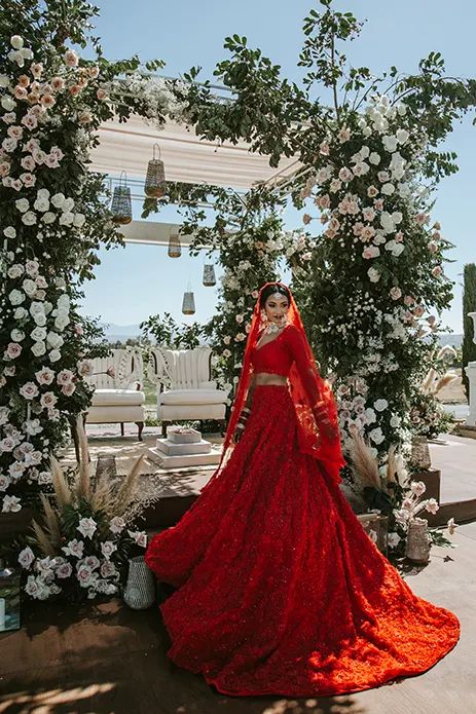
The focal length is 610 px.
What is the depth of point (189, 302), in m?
9.46
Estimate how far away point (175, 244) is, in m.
8.33
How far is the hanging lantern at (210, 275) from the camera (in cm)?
901.6
